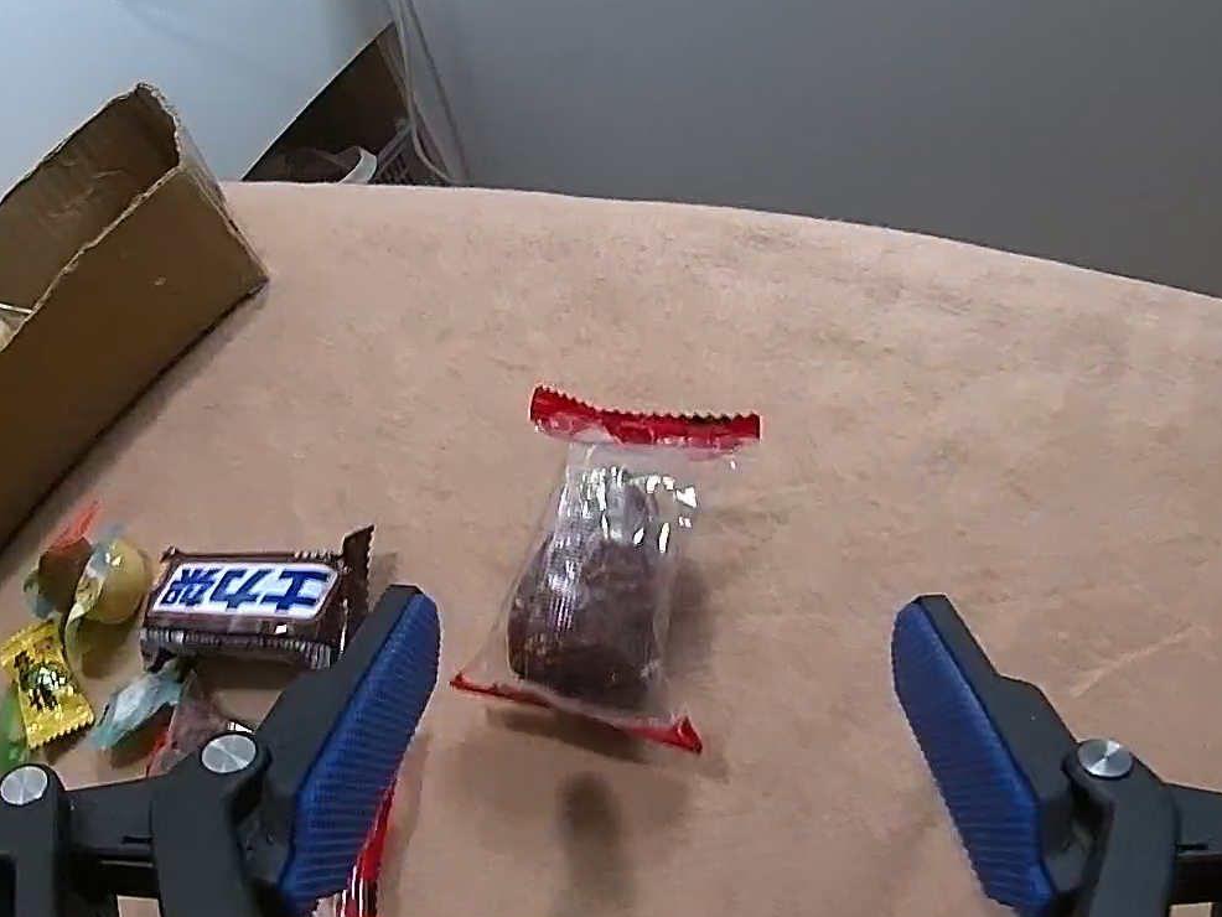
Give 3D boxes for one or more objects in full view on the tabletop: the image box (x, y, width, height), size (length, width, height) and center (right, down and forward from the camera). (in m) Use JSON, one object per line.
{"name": "clear wrapped brown snack", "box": [454, 388, 306, 363], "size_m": [0.068, 0.059, 0.030], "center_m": [-0.003, 0.023, 0.166]}

